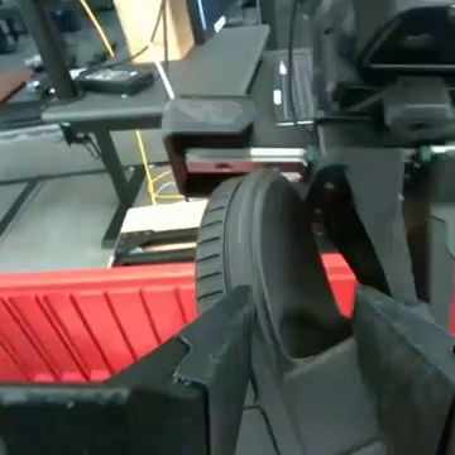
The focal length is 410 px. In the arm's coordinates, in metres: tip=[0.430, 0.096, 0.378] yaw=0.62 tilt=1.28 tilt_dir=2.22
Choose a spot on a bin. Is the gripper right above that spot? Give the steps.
Bin: pixel (53, 326)
Where the gripper would land: (305, 317)
Offset right in the image ~ -0.240 m
Offset up in the image ~ 0.181 m (measured parallel to the ground, though from here the point appears below the landing spot)
Image right, in the arm's axes = (cos(yaw), sin(yaw)) = (cos(0.62), sin(0.62)) = (0.814, 0.581)
Image up, in the arm's axes = (-sin(yaw), cos(yaw)) = (-0.581, 0.814)
Move = offset right * image right + offset up * image up = -0.240 * (0.814, 0.581) + 0.181 * (-0.581, 0.814) = (-0.301, 0.008) m
Goal = tip + move = (0.430, 0.096) + (-0.301, 0.008) = (0.129, 0.104) m
Length of the move = sqrt((-0.301)**2 + 0.008**2) = 0.301 m
Lined up (within 0.02 m)? 0.301 >= 0.02, so no
